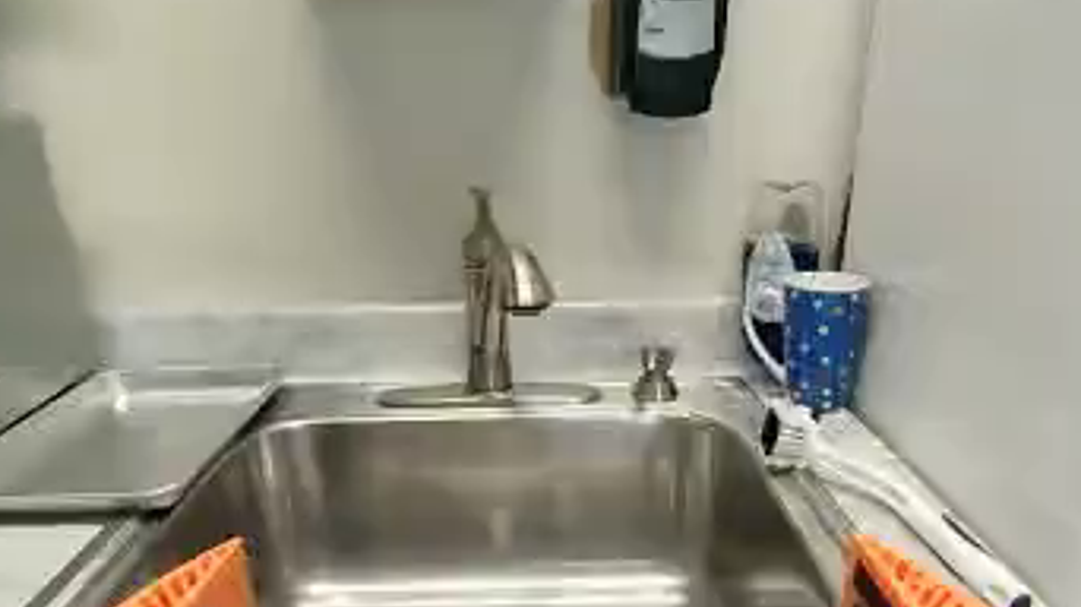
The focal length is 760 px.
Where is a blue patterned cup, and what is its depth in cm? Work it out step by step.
Location: (823, 301)
Endpoints: (828, 273), (828, 409)
Apparent span = 409 - 273 = 136 px
Physical span: about 14.6 cm
Depth = focal length * physical span / apparent span = 760 * 14.6 / 136 = 81.6 cm
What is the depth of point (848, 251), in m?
0.873
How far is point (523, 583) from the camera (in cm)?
86.4
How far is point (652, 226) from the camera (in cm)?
92.5
